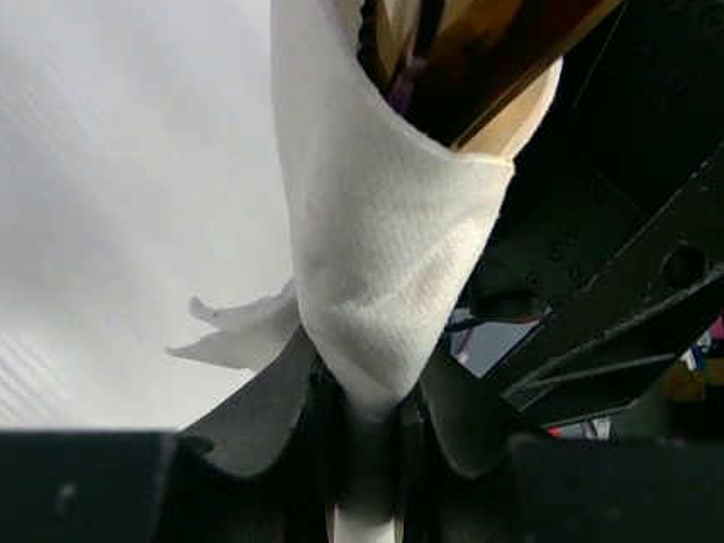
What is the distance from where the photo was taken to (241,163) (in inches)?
16.07

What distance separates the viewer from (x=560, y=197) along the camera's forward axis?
185 millimetres

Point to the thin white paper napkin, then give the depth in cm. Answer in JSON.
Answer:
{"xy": [377, 216], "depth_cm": 8.2}

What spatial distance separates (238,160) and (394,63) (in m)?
0.336

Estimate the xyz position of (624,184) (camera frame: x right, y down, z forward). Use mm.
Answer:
(68, -23, 170)

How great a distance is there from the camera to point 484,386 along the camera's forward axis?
0.096 meters

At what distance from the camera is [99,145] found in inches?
12.79

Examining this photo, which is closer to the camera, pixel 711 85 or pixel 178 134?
pixel 711 85

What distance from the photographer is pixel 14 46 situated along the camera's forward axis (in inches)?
11.55

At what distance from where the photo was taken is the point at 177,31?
37.5cm

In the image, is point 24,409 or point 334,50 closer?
point 334,50

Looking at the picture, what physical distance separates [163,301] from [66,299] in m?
0.054

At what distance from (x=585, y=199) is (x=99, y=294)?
232mm

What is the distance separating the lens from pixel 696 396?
4.048 m

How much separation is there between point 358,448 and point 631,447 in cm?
7.6

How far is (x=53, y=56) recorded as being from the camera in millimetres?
309

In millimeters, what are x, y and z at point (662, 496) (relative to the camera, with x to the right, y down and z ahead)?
(14, 11, 32)

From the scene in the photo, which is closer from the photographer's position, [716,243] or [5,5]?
[716,243]
